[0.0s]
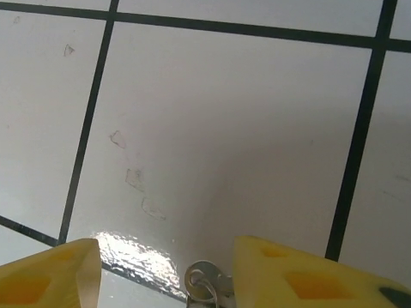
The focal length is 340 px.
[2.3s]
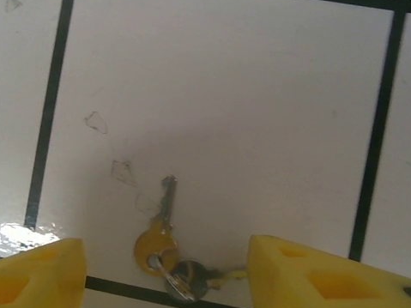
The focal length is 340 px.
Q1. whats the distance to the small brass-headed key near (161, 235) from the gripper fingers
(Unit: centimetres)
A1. The distance separating the small brass-headed key near (161, 235) from the fingertips is 1 cm.

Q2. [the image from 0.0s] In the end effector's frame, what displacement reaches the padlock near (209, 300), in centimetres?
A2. Relative to the gripper's fingertips, the padlock near (209, 300) is positioned 2 cm right, 4 cm down and 1 cm forward.

